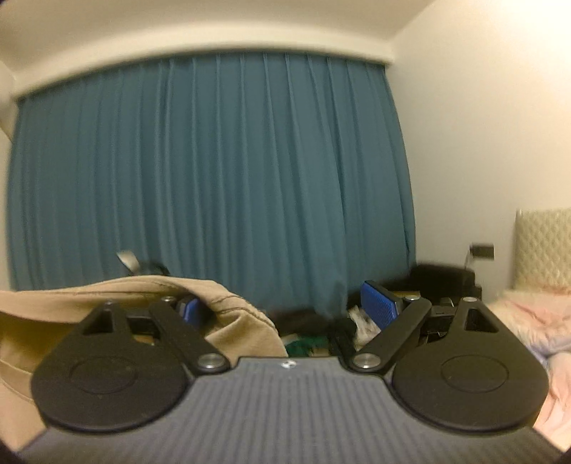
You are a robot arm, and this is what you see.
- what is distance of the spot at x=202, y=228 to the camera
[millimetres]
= 1563
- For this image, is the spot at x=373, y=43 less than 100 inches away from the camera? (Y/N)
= Y
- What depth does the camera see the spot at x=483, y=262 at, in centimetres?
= 128.5
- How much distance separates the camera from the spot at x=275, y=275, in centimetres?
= 166.4
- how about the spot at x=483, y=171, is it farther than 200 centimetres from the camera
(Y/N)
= N
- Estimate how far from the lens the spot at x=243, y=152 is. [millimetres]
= 1635
